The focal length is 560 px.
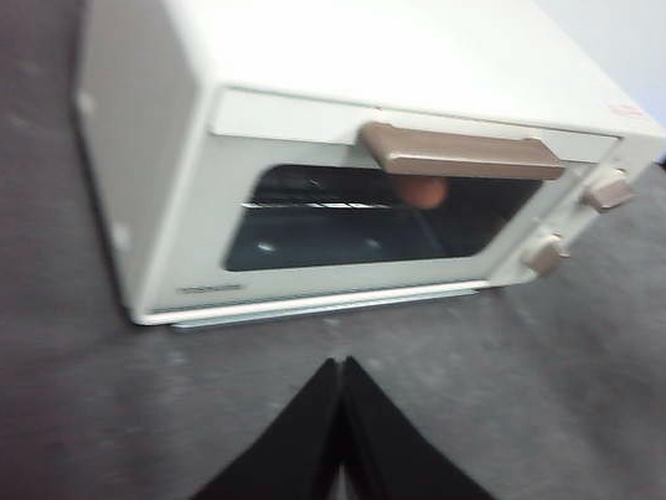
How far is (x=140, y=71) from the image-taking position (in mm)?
288

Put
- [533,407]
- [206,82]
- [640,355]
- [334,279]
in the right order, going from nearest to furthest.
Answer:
[206,82], [334,279], [533,407], [640,355]

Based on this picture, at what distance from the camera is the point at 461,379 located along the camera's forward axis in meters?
0.456

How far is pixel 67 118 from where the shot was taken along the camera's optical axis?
1.538ft

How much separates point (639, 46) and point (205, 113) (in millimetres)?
1132

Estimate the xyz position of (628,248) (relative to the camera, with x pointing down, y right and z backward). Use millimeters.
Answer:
(-2, 385, -732)

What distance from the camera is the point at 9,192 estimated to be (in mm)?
396

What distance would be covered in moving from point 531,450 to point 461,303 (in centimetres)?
13.8

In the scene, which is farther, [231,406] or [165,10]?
[231,406]

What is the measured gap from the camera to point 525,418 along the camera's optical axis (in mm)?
456

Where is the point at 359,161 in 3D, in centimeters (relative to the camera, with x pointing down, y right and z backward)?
(-4.6, 1.4, -29.3)

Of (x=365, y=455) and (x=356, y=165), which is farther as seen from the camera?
(x=356, y=165)

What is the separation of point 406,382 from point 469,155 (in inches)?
8.15

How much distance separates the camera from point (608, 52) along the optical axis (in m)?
1.058

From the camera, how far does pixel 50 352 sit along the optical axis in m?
0.334

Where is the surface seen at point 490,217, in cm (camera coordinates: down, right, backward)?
(-2.6, 12.5, -44.6)

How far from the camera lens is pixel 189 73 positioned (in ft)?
0.757

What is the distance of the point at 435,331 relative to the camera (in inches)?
18.85

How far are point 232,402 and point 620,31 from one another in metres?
1.017

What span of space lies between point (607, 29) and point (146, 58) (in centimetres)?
97.6

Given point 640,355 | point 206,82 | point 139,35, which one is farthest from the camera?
point 640,355

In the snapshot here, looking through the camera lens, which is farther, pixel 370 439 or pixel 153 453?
pixel 153 453

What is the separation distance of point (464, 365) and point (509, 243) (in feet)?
0.351
